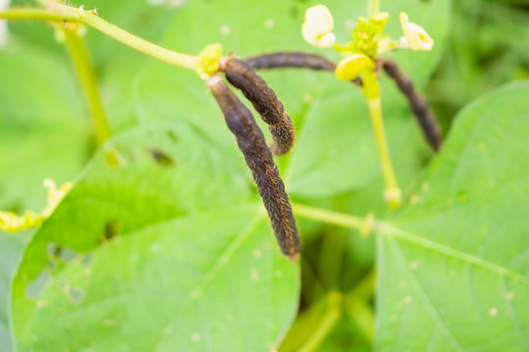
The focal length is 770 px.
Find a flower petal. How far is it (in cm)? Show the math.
Location: (415, 34)
Opposite edges: (401, 13), (428, 50)
Size in the image = √((428 - 401)² + (50 - 13)²) = 46 px
True size ≈ 1.2 cm
Depth = focal length × true size / size in the image = 770 × 1.2 / 46 = 20.1 cm
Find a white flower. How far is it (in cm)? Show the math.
Location: (318, 26)
Opposite edges: (314, 6), (322, 47)
Size in the image = √((322 - 314)² + (47 - 6)²) = 42 px
True size ≈ 1.1 cm
Depth = focal length × true size / size in the image = 770 × 1.1 / 42 = 20.2 cm
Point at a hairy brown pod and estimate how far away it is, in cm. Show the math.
Location: (260, 165)
Opposite edges: (216, 75), (297, 257)
Size in the image = √((297 - 216)² + (257 - 75)²) = 199 px
True size ≈ 4.9 cm
Depth = focal length × true size / size in the image = 770 × 4.9 / 199 = 19.0 cm
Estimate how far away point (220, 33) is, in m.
0.276
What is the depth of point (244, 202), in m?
0.266
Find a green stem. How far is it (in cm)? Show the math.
Location: (87, 82)
Opposite edges: (70, 28), (106, 140)
Size in the image = √((106 - 70)² + (140 - 28)²) = 118 px
True size ≈ 4.5 cm
Depth = focal length × true size / size in the image = 770 × 4.5 / 118 = 29.4 cm
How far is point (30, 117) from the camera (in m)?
0.373
